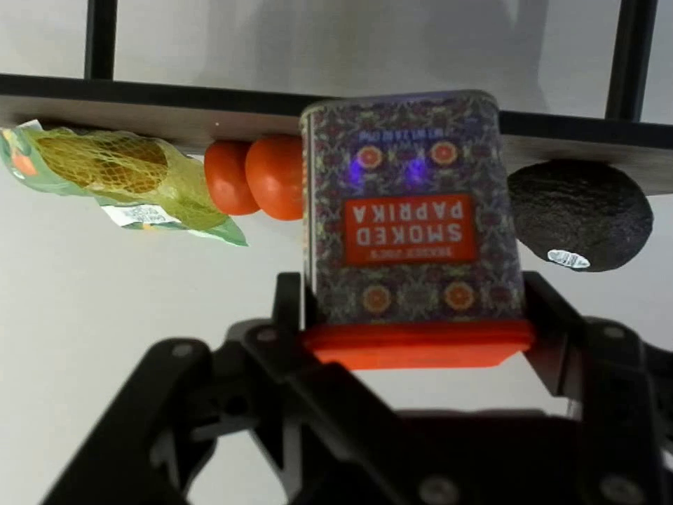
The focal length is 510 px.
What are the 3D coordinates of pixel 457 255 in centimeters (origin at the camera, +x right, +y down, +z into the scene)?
(3.3, 0.1, 14.2)

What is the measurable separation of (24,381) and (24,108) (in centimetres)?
59.6

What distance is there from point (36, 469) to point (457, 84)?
839 mm

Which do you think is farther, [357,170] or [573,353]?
[357,170]

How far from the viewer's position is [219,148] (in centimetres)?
39.4

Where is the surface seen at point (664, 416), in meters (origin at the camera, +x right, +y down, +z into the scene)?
(0.074, 0.037, 0.119)

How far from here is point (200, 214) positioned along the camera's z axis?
0.476m

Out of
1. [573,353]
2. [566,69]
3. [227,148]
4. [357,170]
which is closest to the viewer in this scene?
[573,353]

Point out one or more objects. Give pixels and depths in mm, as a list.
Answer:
- orange-red lid (419, 345): 135 mm
- netted bag (109, 165): 401 mm
- dark avocado (579, 214): 303 mm

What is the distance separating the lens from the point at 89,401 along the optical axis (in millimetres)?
764

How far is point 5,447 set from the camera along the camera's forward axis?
78.4 centimetres

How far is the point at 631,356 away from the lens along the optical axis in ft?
0.375

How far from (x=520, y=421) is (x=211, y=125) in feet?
0.926

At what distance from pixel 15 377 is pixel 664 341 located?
0.917 meters

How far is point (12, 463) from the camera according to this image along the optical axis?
788 mm

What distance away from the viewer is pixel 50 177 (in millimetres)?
383

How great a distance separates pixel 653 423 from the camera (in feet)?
0.288

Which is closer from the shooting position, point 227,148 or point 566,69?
point 227,148
